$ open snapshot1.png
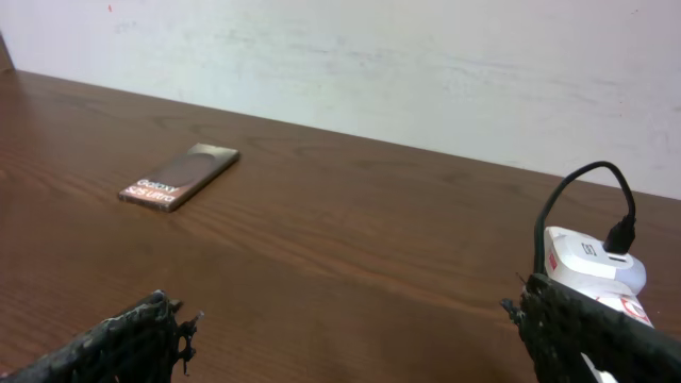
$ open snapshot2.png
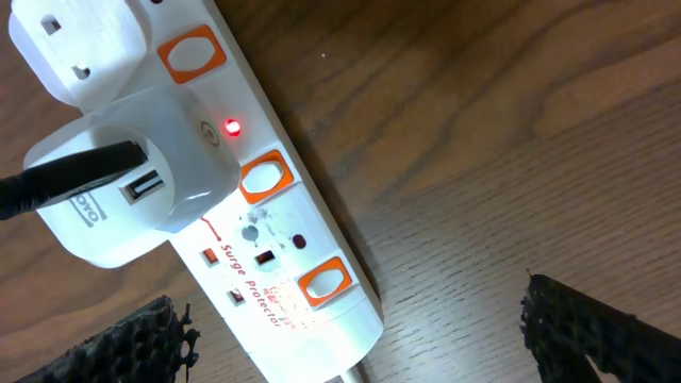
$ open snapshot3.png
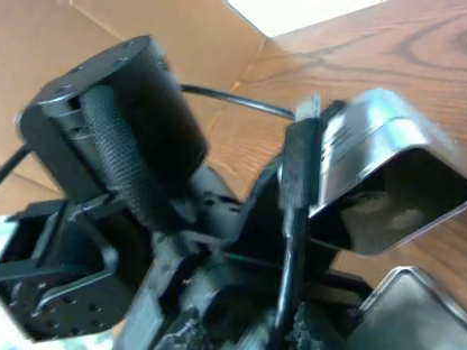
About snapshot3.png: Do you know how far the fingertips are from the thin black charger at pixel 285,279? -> Close to 2.0 cm.
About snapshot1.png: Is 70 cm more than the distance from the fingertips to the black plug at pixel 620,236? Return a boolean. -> true
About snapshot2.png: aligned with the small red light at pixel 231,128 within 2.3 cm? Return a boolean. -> false
